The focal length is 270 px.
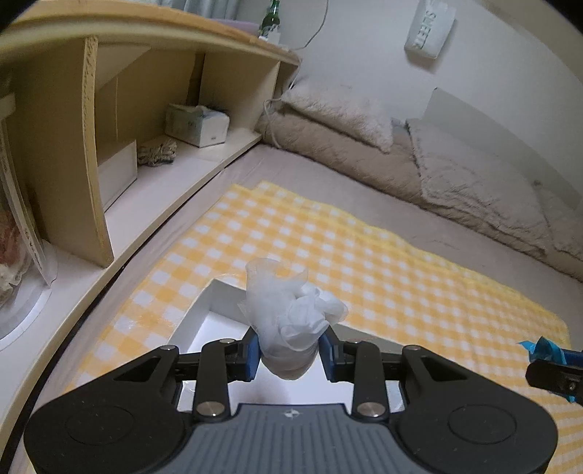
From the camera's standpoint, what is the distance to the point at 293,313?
5.14 inches

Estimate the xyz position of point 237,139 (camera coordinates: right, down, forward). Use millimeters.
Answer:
(-151, -348, 678)

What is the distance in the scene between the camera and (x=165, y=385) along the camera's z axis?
70 mm

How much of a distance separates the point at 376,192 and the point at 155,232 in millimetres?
622

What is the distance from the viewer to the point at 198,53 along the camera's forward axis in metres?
0.597

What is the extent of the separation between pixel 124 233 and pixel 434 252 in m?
0.622

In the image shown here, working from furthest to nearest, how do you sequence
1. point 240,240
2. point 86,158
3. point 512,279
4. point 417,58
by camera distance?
point 417,58 → point 512,279 → point 240,240 → point 86,158

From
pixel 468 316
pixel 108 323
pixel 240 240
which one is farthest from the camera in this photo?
pixel 468 316

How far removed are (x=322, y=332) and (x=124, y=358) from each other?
206mm

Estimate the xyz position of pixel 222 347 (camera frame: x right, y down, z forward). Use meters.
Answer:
(-0.027, 0.031, 0.100)

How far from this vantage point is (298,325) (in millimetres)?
126

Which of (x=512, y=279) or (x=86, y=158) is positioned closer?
(x=86, y=158)

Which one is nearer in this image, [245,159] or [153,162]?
[153,162]

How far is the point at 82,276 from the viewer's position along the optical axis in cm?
24.2

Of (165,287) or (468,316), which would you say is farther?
(468,316)

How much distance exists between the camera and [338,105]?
2.320 feet

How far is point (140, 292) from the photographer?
27.7 centimetres

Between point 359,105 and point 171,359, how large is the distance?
870 millimetres

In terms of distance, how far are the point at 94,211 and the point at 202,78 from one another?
2.405 ft

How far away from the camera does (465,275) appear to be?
538mm

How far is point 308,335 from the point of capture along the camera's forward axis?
0.125 meters

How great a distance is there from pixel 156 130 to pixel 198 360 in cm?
70.9

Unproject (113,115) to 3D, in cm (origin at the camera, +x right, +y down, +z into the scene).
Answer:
(-29.9, -25.3, 32.8)
